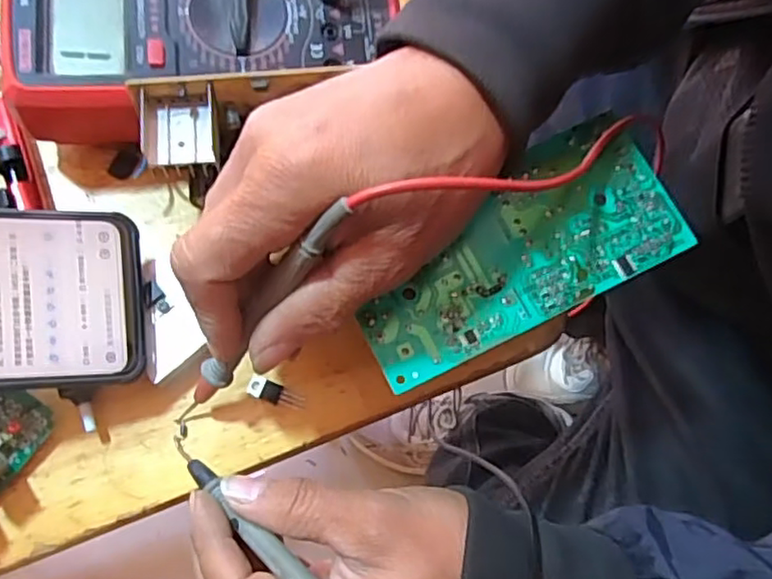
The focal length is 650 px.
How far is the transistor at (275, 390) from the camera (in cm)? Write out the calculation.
Edge pixels: (248, 382), (304, 405)
Actual size ≈ 2.9 cm
Size in the image = √((304 − 248)² + (405 − 382)²) = 61 px
Distance from the camera = focal length × actual size ÷ size in the image = 650 × 2.9 ÷ 61 = 30.9 cm
